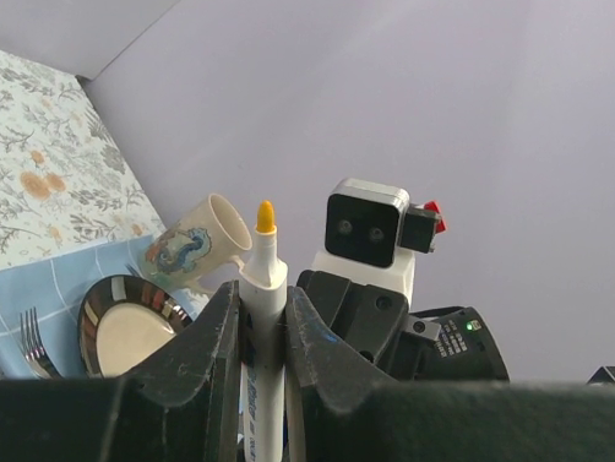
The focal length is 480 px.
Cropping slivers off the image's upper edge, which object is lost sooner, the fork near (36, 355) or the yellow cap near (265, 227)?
the yellow cap

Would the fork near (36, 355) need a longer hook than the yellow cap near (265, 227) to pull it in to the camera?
yes

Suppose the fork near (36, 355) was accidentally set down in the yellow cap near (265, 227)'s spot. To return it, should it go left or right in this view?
left

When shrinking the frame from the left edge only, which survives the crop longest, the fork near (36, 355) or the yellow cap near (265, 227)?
the yellow cap

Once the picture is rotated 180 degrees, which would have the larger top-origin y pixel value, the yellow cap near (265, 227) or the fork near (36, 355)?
the yellow cap

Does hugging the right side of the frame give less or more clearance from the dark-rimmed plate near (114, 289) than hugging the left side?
more

